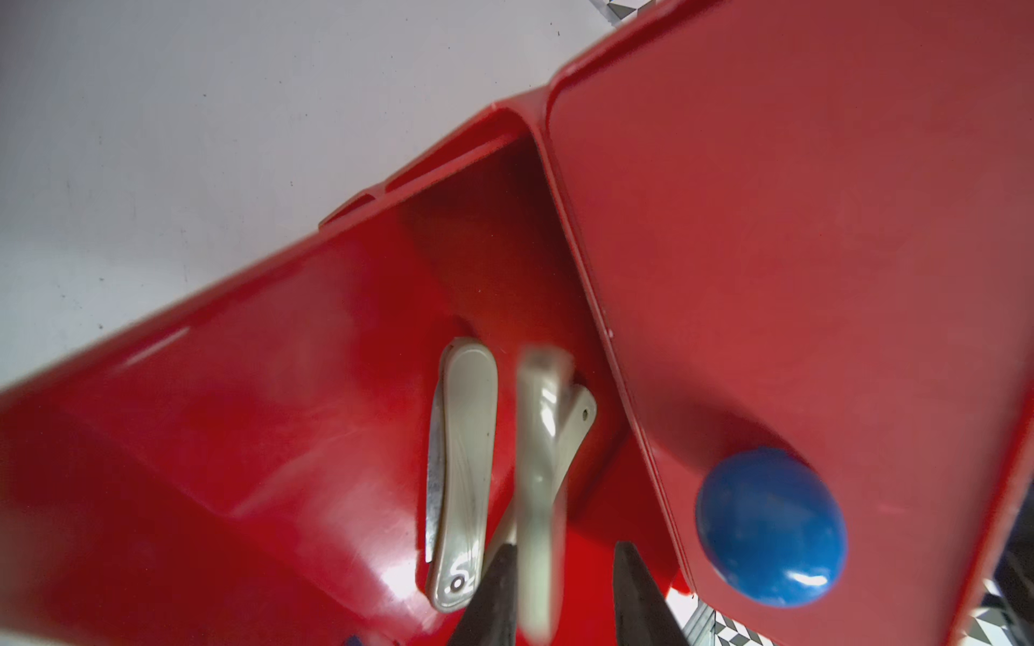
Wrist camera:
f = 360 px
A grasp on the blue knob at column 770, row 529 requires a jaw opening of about 3.0 cm.
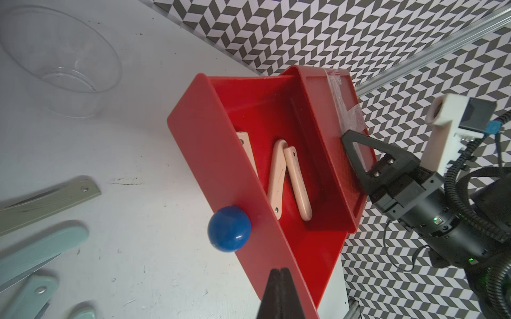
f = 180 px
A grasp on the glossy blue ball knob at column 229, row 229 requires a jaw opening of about 2.9 cm.
